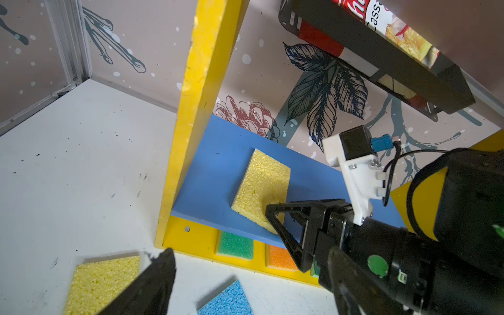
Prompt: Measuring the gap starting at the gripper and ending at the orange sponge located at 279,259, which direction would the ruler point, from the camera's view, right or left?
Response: right

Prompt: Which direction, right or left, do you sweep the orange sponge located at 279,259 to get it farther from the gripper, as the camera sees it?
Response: right

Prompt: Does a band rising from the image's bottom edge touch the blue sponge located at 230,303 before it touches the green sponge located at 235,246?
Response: yes

